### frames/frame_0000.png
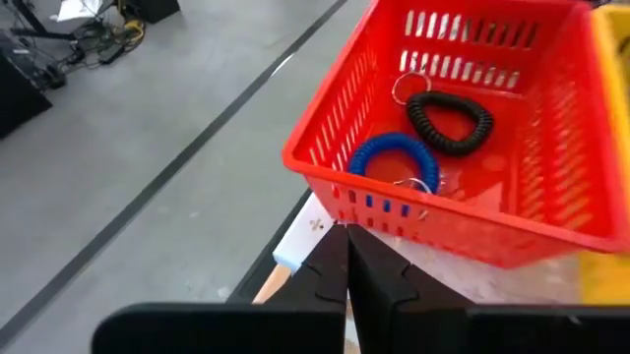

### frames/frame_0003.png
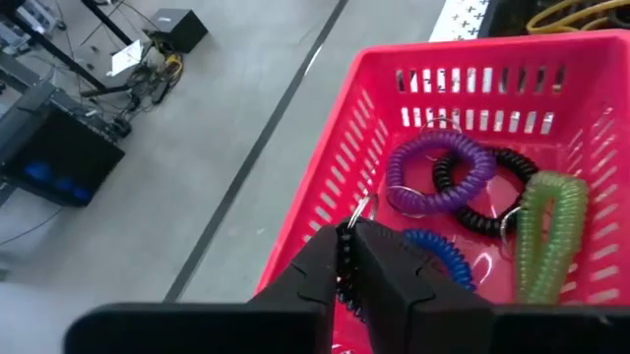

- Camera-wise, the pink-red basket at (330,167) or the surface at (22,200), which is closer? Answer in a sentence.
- Looking at the pink-red basket at (330,167) and the surface at (22,200), what sits nearer the lens is the pink-red basket at (330,167).
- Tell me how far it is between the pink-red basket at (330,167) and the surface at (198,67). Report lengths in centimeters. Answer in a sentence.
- Measured in 3D, the distance from the pink-red basket at (330,167) to the surface at (198,67) is 261.0 cm.
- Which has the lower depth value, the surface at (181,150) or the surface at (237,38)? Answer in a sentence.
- Checking the surface at (181,150) against the surface at (237,38), the one with less depth is the surface at (181,150).
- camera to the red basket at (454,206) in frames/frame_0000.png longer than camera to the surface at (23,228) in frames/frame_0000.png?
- Nope
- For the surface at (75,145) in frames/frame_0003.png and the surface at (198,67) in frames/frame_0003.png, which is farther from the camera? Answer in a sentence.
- Given the surface at (75,145) in frames/frame_0003.png and the surface at (198,67) in frames/frame_0003.png, the farther one from the lens is the surface at (198,67) in frames/frame_0003.png.
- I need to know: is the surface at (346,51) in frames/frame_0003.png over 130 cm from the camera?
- Yep
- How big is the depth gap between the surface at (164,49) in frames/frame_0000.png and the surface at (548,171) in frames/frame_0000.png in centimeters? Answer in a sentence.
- The distance from the camera to the surface at (164,49) in frames/frame_0000.png exceeds that to the surface at (548,171) in frames/frame_0000.png by 209.5 cm.
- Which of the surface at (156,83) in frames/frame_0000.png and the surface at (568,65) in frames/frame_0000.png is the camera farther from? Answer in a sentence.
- Between the surface at (156,83) in frames/frame_0000.png and the surface at (568,65) in frames/frame_0000.png, the greater distance from the camera belongs to the surface at (156,83) in frames/frame_0000.png.
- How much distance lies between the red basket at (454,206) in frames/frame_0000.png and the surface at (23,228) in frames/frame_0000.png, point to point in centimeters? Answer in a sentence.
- Measured point to point, the red basket at (454,206) in frames/frame_0000.png and the surface at (23,228) in frames/frame_0000.png are 193.2 cm apart.
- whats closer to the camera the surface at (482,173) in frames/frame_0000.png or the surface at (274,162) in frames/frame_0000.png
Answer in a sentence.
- Of the surface at (274,162) in frames/frame_0000.png and the surface at (482,173) in frames/frame_0000.png, the one nearer the lens is the surface at (482,173) in frames/frame_0000.png.
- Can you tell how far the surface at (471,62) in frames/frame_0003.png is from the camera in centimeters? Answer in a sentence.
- The camera sees the surface at (471,62) in frames/frame_0003.png at a depth of 14.8 cm.
